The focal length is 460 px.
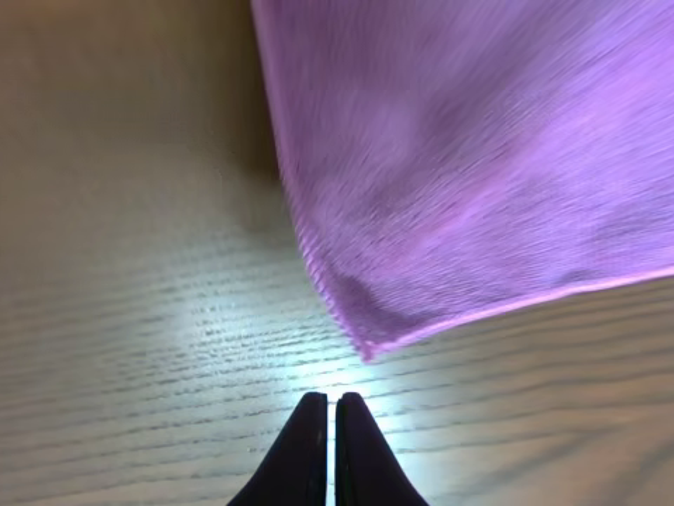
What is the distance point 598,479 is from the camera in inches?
7.18

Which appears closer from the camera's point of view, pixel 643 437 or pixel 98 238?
pixel 98 238

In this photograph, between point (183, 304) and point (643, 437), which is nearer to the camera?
point (183, 304)

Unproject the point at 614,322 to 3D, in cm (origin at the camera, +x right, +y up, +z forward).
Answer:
(9.9, -2.5, 16.4)

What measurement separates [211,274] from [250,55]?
0.068 metres

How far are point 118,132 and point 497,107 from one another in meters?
0.113

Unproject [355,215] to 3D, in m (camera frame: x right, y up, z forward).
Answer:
(0.006, 0.011, 0.140)

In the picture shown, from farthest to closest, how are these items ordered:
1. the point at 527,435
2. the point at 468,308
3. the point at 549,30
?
the point at 527,435
the point at 468,308
the point at 549,30

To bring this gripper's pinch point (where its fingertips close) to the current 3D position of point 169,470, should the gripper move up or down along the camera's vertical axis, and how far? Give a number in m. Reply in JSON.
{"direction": "down", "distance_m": 0.047}

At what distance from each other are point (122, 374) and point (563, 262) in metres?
0.154

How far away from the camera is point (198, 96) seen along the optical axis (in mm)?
134

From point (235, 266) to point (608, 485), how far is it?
0.172 m

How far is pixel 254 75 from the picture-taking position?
5.25 inches

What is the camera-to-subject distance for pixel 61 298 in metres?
0.147

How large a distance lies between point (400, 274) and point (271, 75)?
0.237ft

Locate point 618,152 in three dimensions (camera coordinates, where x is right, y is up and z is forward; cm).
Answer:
(8.8, 3.1, 14.3)

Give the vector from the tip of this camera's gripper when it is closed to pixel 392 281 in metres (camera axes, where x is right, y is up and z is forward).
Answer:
(0.020, 0.025, 0.053)

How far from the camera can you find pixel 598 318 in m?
0.163

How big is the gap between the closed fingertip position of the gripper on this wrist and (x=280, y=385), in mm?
69

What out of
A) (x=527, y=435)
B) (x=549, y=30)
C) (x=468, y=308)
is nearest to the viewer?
(x=549, y=30)

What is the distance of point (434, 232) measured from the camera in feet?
0.473

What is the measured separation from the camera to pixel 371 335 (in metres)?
0.146

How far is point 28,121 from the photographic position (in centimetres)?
13.2

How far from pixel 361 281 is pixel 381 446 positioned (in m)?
0.080

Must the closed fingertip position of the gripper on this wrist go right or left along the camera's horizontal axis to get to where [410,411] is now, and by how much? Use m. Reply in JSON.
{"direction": "right", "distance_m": 0.030}

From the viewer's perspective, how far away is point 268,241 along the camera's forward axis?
147mm
